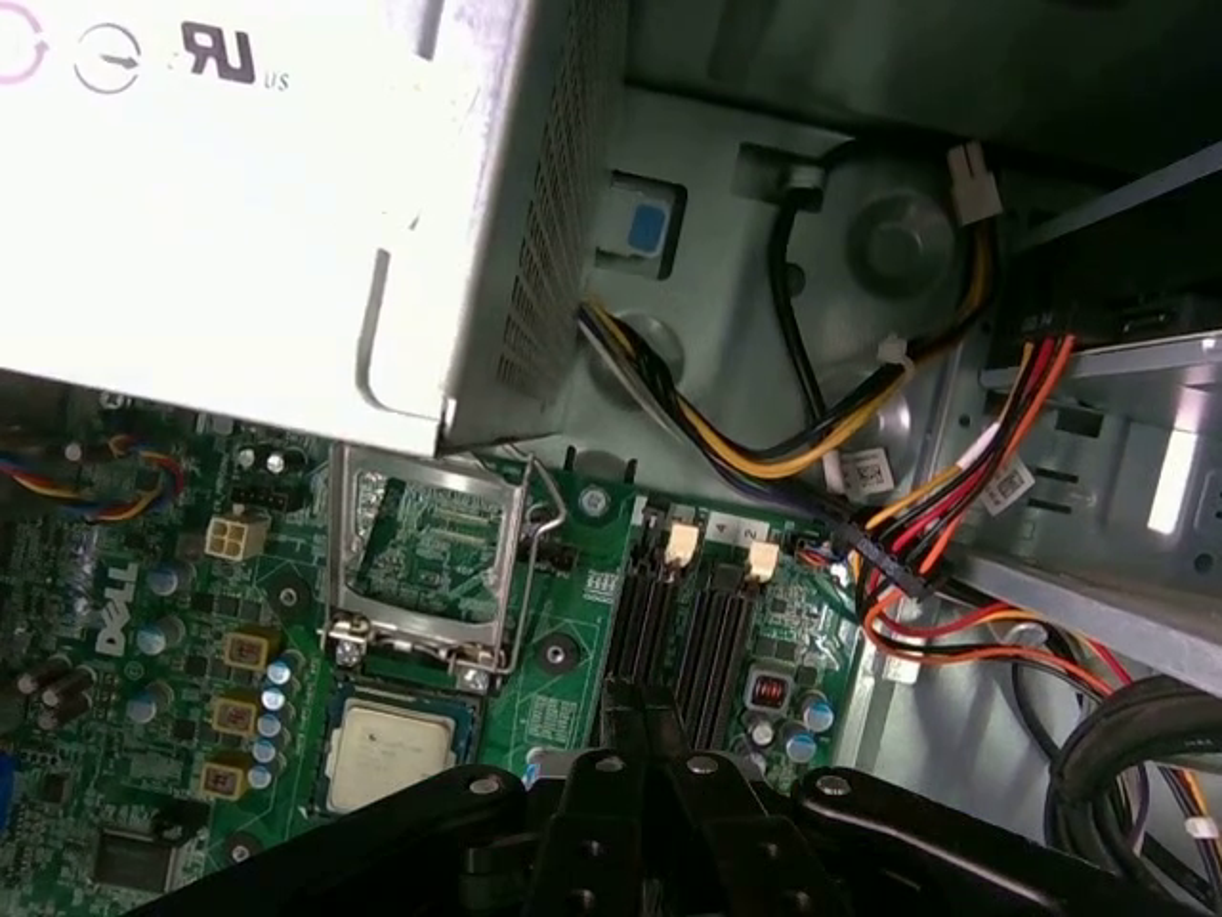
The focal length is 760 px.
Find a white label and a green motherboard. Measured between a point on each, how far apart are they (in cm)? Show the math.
White label: at (1012, 482), depth ≈ 17.8 cm
Green motherboard: at (180, 707), depth ≈ 21.0 cm
Offset in the image plane ≈ 22.5 cm
Depth offset = 21.0 − 17.8 = 3.2 cm
Total distance = √(offset in the image plane² + depth offset²) = √(22.5² + 3.2²) = 22.7 cm
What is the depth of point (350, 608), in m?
0.203
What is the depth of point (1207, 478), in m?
0.212
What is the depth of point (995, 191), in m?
0.195
